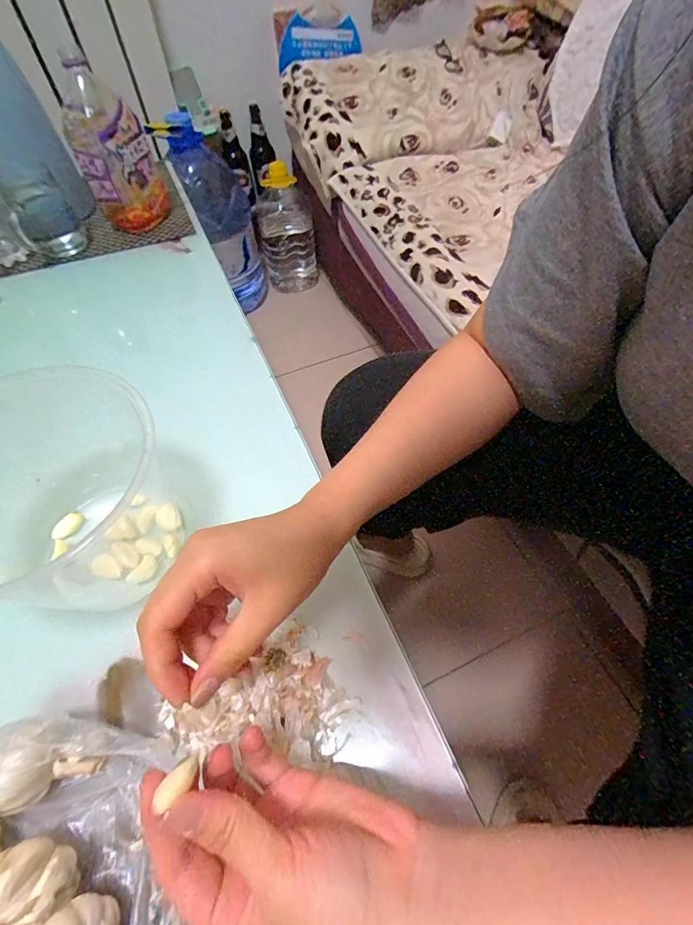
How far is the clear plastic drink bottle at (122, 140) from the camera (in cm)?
56.5
